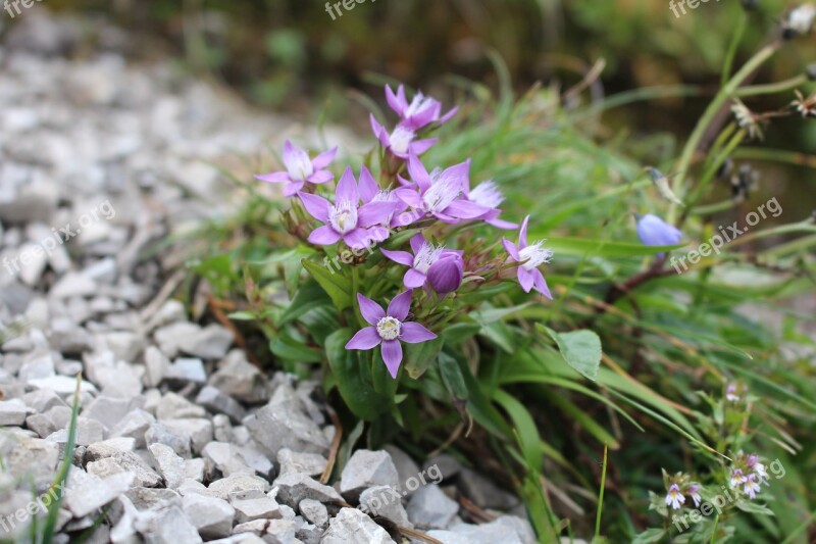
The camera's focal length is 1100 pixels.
Query: whats closer to the camera the green stalk at pixel (x=711, y=115) or the large rock at pixel (x=367, y=473)
[a] the green stalk
[b] the large rock
Result: [b]
Query: In this picture, how far from the camera is the purple wildflower cluster at pixel (x=407, y=210)?
[a] 0.62 m
[b] 0.31 m
Result: [b]
Query: Which one is less deep in the scene, the spot at pixel (x=459, y=457) or the star-shaped purple flower at pixel (x=345, y=214)?
[a] the spot at pixel (x=459, y=457)
[b] the star-shaped purple flower at pixel (x=345, y=214)
Result: [b]
Query: distance camera the spot at pixel (x=355, y=209)
[a] 1.21 m
[b] 0.75 m
[c] 0.29 m
[d] 0.47 m
Result: [c]
Query: Taking depth into account, what's the distance between the large rock at pixel (x=367, y=473) and the purple wildflower cluster at pixel (x=407, y=210)?
[a] 0.08 m
[b] 0.02 m
[c] 0.04 m
[d] 0.13 m
Result: [a]
